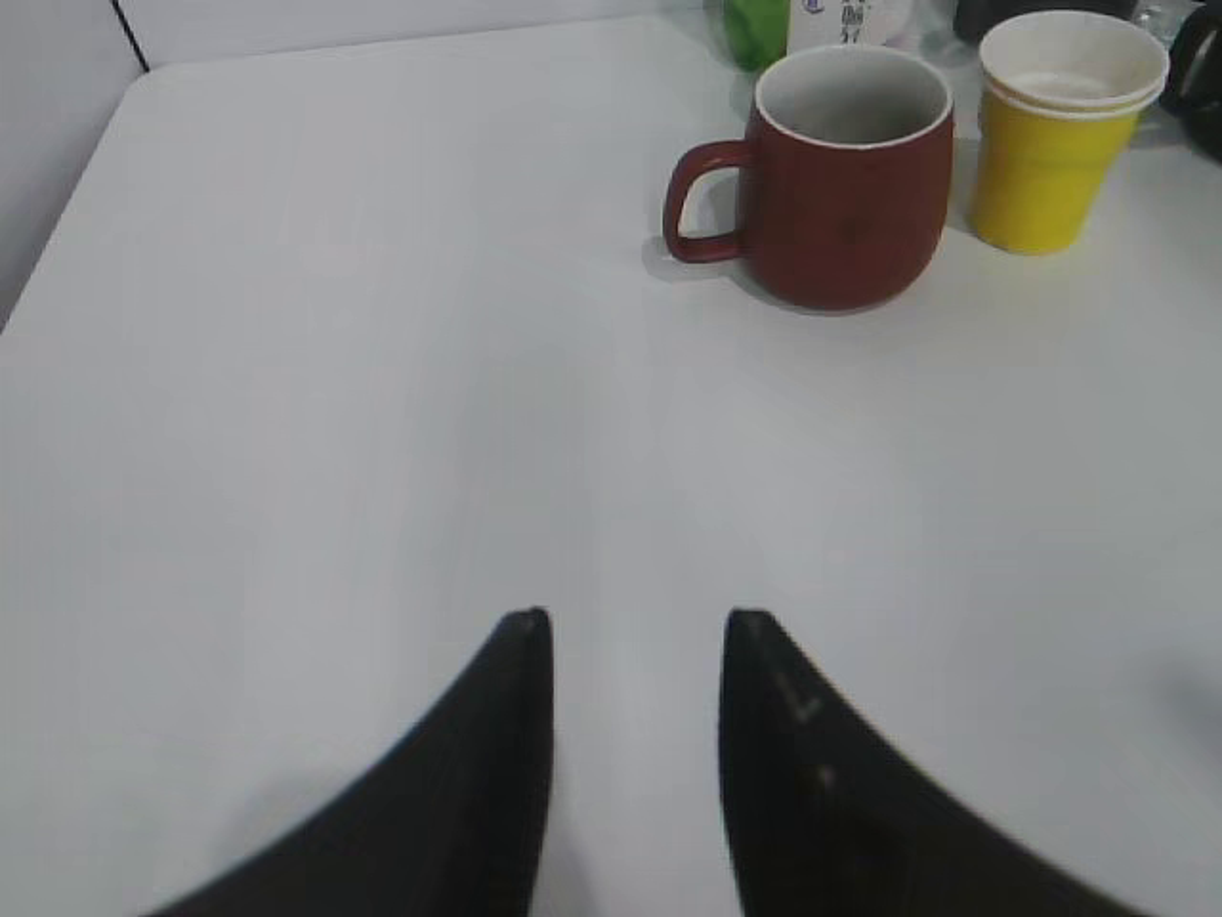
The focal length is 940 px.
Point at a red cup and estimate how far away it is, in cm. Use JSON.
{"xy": [846, 153], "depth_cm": 34.2}
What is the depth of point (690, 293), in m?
0.422
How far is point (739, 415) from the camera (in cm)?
37.1
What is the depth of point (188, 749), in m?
0.297
